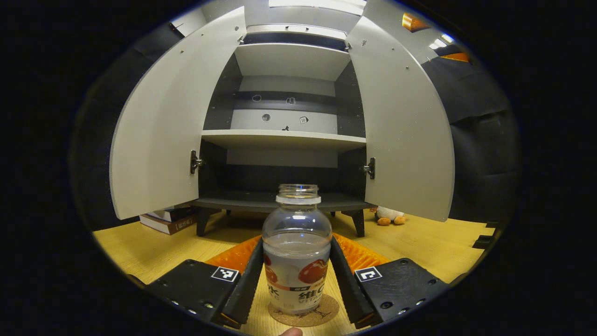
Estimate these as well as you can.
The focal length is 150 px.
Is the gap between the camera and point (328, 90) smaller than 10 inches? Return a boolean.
False

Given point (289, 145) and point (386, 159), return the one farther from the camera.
Point (289, 145)

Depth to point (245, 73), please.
21.3 inches

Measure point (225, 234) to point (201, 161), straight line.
9.9 inches

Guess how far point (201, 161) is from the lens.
12.3 inches

